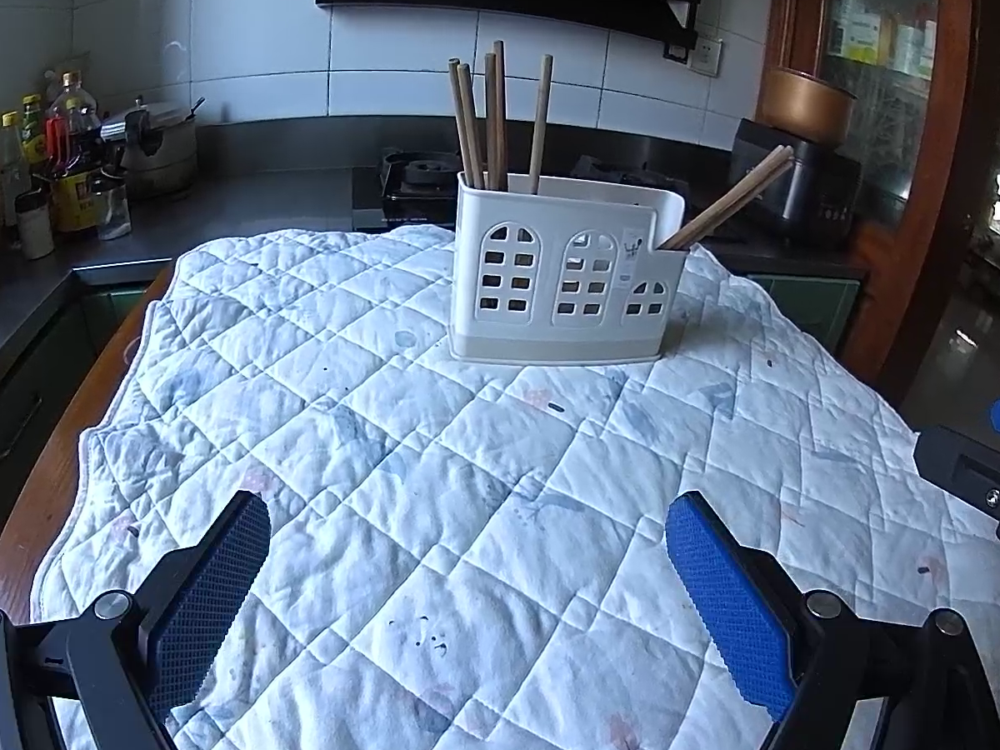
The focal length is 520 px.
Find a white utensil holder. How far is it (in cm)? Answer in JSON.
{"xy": [561, 274], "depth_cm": 38.3}
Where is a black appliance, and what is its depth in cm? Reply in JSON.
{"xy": [811, 203], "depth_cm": 87.7}
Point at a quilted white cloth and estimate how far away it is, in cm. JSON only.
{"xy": [468, 669], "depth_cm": 20.3}
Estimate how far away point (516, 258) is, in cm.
37.6
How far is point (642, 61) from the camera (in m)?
1.094
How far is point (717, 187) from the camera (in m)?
1.255
